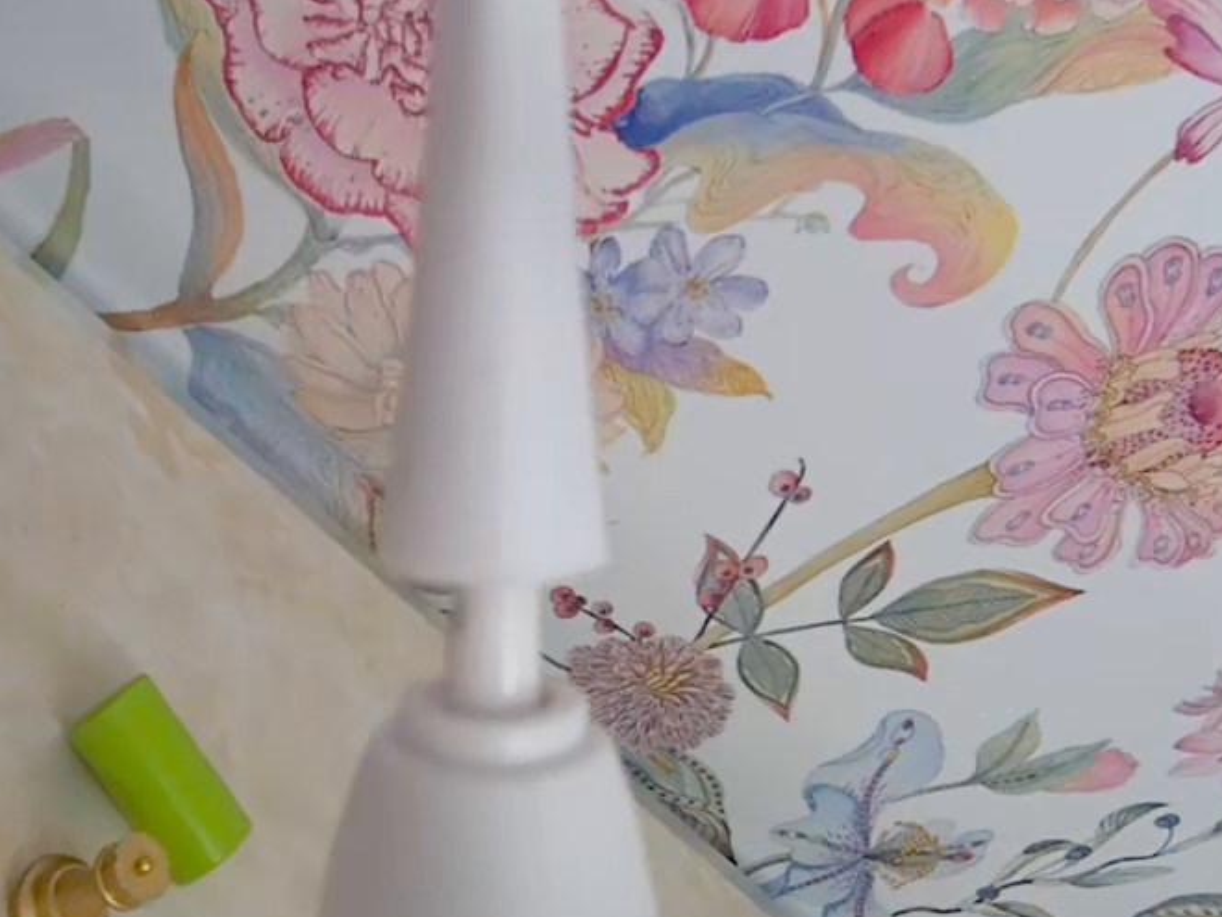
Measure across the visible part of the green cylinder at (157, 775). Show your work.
True span: about 5.7 cm
Opposite edges: (104, 703), (221, 860)
Apparent span = sqrt((221 - 104)^2 + (860 - 703)^2) = 196 px
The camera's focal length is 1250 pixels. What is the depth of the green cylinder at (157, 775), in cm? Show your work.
Depth = focal length * true span / apparent span = 1250 * 5.7 / 196 = 36.4 cm
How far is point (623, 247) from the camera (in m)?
0.451
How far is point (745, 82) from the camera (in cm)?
40.4
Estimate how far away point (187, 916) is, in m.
0.400
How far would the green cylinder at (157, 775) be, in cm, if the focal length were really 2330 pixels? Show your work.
Depth = focal length * true span / apparent span = 2330 * 5.7 / 196 = 67.8 cm
